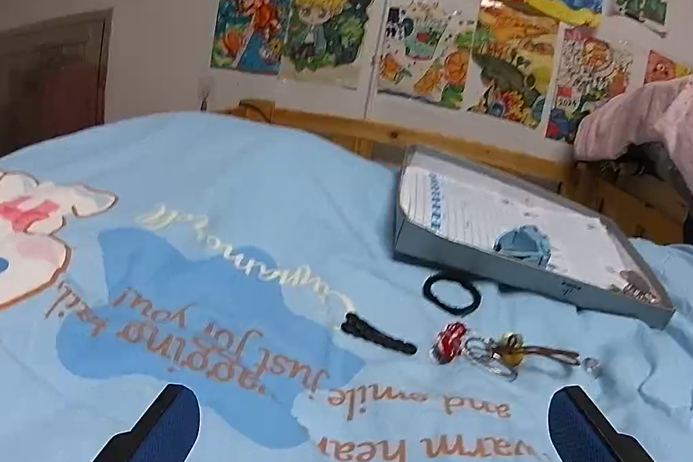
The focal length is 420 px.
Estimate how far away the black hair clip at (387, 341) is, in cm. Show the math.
Actual span ≈ 5.6 cm
Opposite edges: (345, 320), (413, 354)
Span in the image = √((413 - 345)² + (354 - 320)²) = 76 px
Depth = focal length × actual span / span in the image = 420 × 5.6 / 76 = 30.9 cm
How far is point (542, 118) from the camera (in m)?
1.179
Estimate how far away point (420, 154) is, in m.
0.586
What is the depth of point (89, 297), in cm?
20.8
